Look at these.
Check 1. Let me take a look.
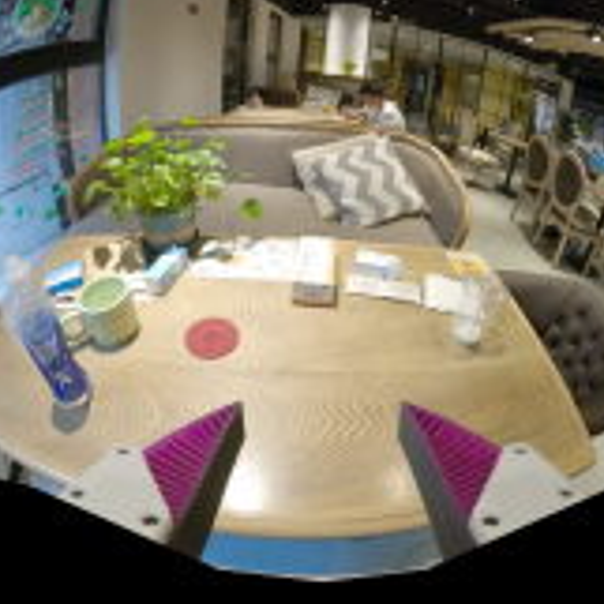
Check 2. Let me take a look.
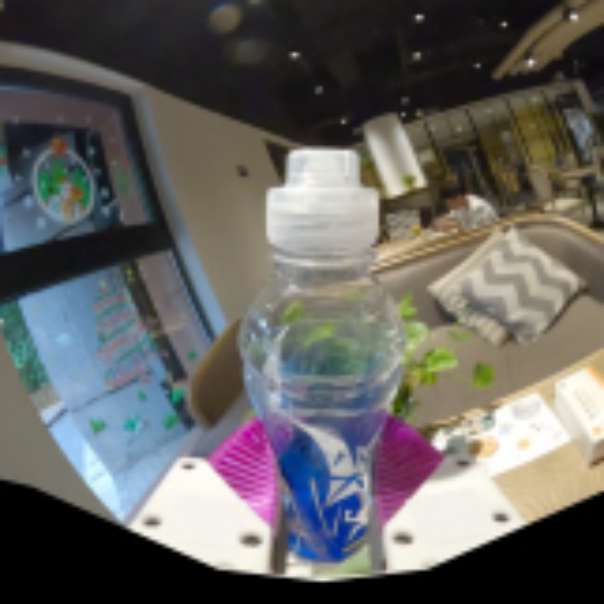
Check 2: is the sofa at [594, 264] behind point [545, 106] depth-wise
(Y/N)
N.
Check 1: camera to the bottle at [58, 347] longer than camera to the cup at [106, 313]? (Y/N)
N.
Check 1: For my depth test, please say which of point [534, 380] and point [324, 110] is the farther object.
Point [324, 110].
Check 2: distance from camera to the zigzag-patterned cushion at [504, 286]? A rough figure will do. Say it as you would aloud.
One hundred five centimetres.
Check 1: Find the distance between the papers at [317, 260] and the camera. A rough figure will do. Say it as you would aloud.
Sixty-one centimetres.
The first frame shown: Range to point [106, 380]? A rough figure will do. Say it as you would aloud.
Forty-three centimetres.
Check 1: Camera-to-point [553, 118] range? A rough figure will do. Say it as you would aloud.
Four hundred eleven centimetres.
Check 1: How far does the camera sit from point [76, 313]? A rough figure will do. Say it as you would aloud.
Forty-six centimetres.
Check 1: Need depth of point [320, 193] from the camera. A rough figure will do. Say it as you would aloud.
One hundred forty centimetres.
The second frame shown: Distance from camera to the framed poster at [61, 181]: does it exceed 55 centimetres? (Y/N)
Y.
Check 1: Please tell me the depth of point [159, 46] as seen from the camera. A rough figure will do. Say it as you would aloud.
One hundred sixty-four centimetres.
